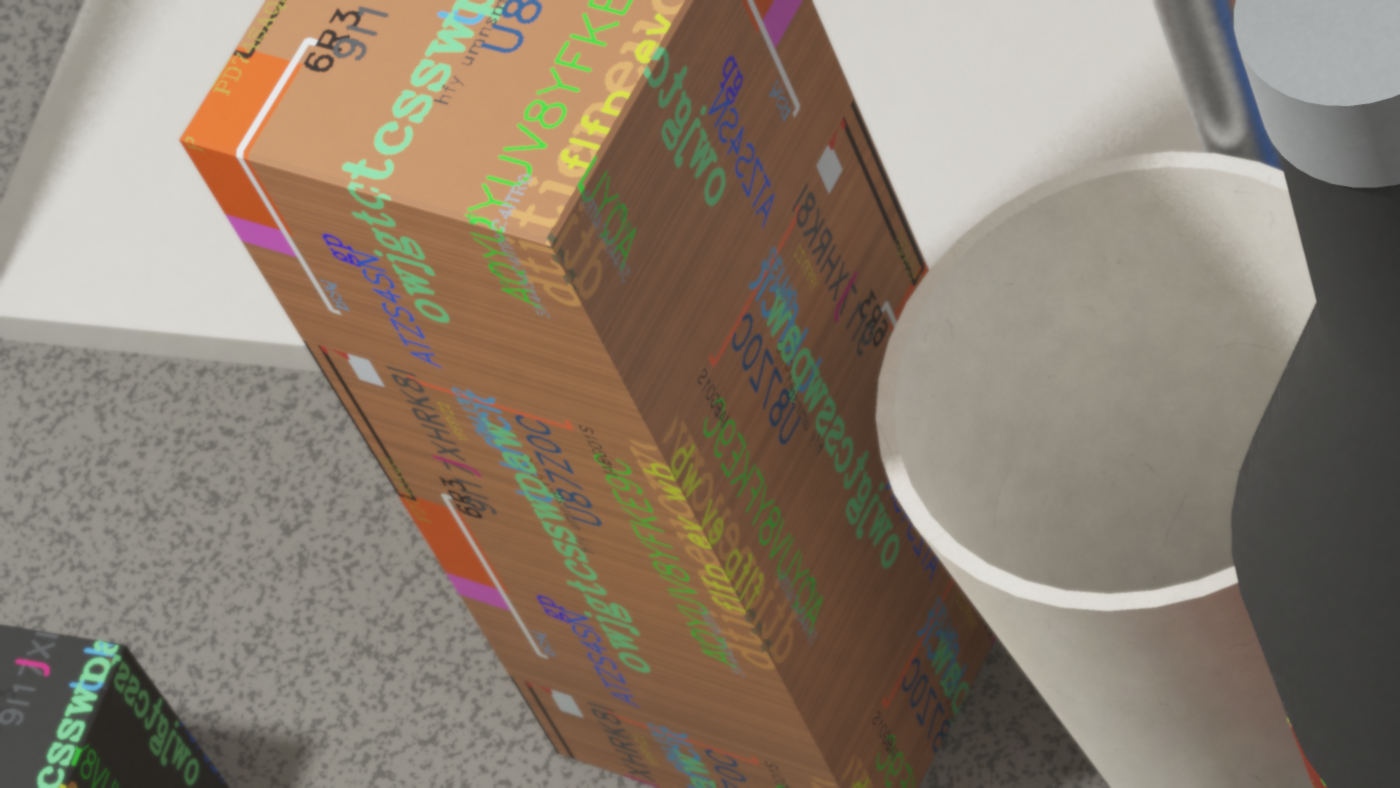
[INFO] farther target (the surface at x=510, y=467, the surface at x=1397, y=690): surface at x=510, y=467
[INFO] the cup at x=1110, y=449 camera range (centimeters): 90.1
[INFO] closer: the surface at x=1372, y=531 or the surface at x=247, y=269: surface at x=1372, y=531
